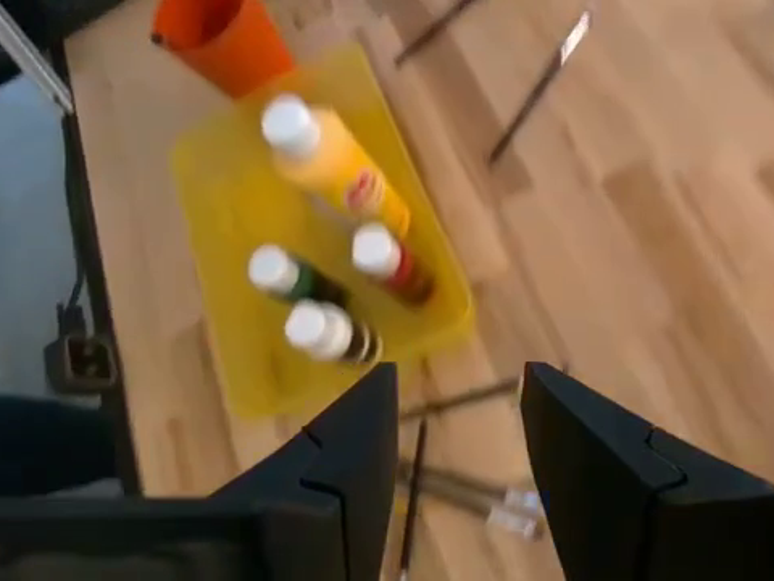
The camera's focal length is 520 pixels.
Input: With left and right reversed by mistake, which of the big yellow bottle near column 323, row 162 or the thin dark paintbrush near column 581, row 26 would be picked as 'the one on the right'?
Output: The big yellow bottle.
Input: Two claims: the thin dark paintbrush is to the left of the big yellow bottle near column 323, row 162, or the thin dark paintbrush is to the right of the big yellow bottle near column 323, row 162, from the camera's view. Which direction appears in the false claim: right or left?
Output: Left.
